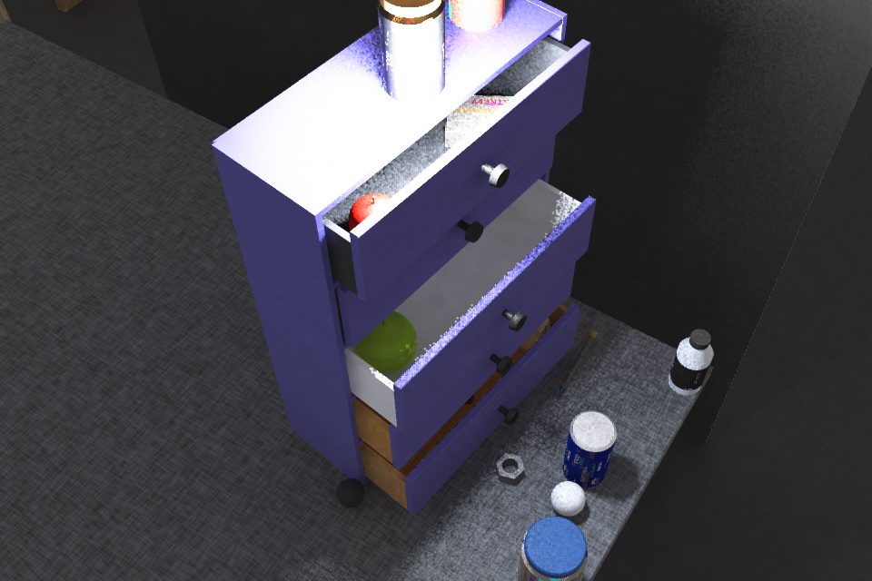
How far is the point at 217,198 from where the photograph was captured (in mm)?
1783

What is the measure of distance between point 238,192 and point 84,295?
0.74 metres

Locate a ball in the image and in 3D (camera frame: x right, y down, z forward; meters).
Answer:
[568, 498], at (0.189, 0.298, 1.350)

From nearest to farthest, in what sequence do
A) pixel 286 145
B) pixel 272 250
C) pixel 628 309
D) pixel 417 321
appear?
pixel 286 145 → pixel 272 250 → pixel 417 321 → pixel 628 309

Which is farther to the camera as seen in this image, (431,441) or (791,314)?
(791,314)

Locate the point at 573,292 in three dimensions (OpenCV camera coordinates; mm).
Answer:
(326, 5, 2239)

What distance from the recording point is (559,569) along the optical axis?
47.36 inches

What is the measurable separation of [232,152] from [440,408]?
0.48 metres

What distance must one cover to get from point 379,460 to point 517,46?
603 mm

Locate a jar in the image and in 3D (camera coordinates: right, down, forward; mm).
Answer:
(552, 551), at (150, 337, 1218)

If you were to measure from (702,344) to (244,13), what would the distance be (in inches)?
54.34

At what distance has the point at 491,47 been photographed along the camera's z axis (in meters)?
1.09

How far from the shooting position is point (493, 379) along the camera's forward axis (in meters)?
1.52

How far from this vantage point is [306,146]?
39.14 inches

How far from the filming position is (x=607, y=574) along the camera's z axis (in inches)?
85.72

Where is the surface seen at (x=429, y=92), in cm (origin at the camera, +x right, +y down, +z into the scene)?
(-0.7, -21.4, 101.7)

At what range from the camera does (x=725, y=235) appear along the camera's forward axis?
1831mm

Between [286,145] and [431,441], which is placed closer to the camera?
[286,145]

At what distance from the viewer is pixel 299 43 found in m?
2.18
